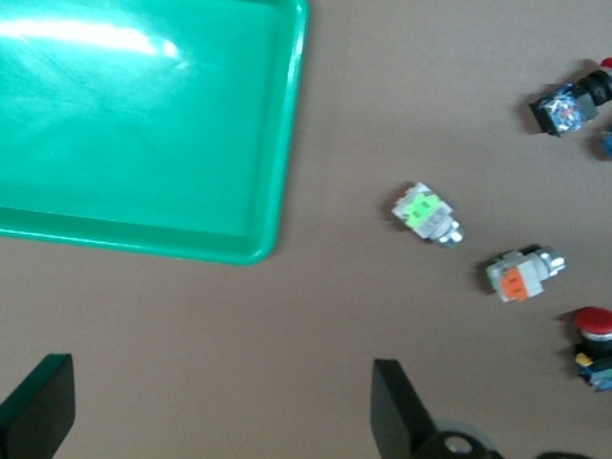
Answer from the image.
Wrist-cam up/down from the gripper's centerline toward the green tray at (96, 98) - Up
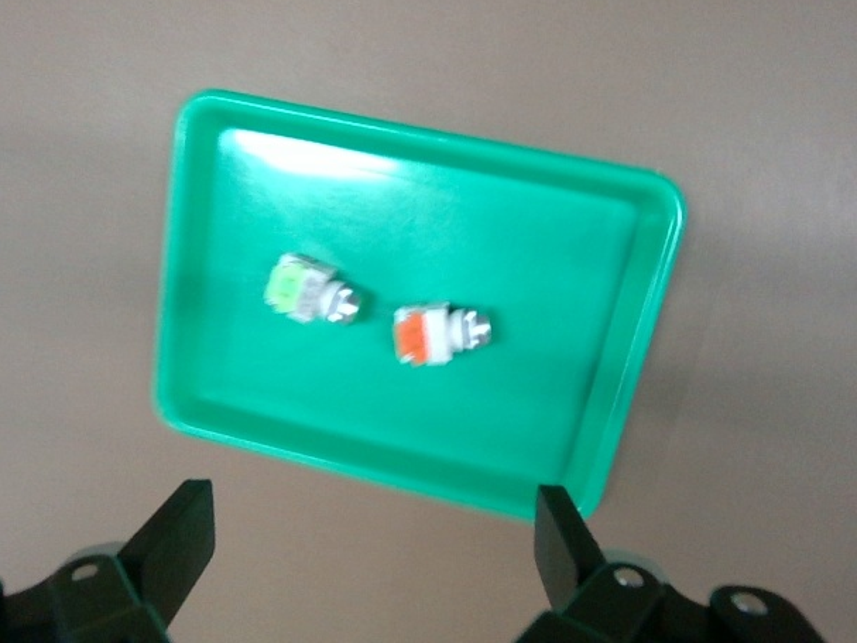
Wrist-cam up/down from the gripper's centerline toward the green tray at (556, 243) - Up
